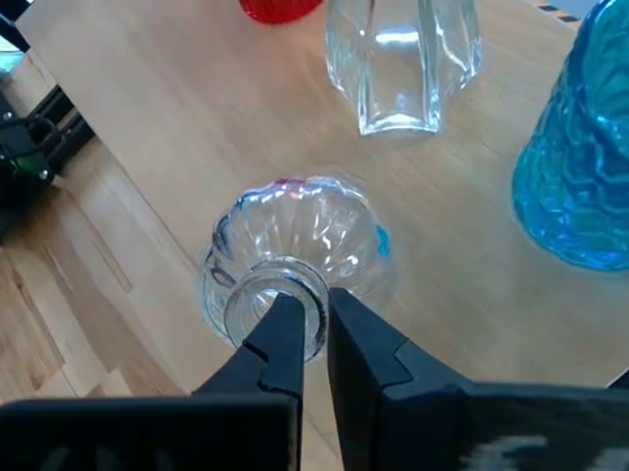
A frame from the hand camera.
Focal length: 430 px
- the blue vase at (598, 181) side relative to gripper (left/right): Right.
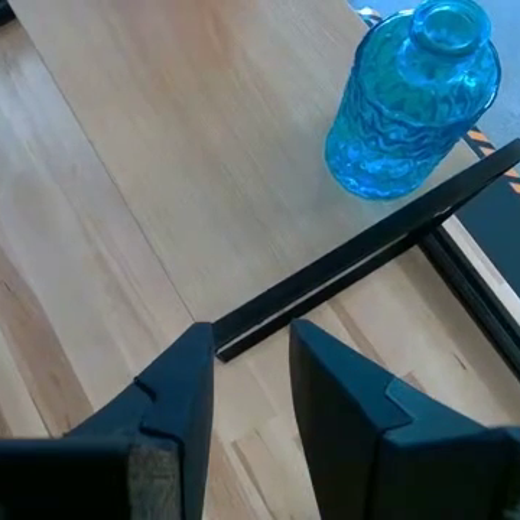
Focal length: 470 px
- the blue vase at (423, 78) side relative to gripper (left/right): Right.
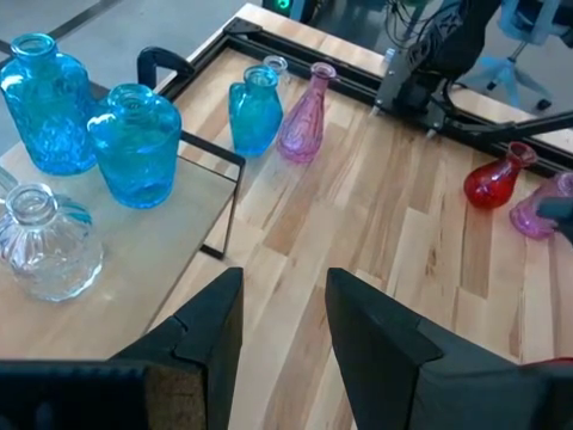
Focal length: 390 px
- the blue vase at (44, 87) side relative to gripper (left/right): Left.
